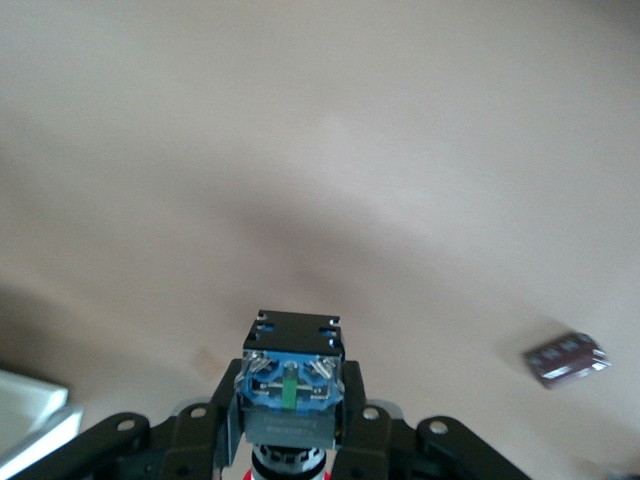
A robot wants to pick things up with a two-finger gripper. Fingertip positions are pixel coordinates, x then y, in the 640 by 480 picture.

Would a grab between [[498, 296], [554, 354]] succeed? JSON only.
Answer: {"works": false, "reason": "finger_hits_object"}

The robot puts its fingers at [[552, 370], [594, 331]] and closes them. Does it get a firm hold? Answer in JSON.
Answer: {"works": false, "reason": "finger_hits_object"}

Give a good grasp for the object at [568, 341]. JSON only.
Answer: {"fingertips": [[542, 333], [577, 379]]}

